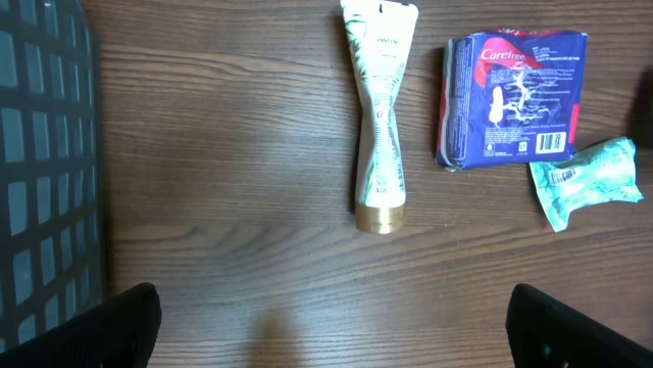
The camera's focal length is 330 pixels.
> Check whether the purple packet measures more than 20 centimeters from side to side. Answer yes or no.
no
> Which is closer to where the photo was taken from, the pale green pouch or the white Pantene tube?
In the comparison between the pale green pouch and the white Pantene tube, the closer to the camera is the white Pantene tube.
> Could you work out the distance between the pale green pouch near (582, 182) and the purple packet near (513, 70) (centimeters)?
The straight-line distance between the pale green pouch near (582, 182) and the purple packet near (513, 70) is 16.4 centimeters.
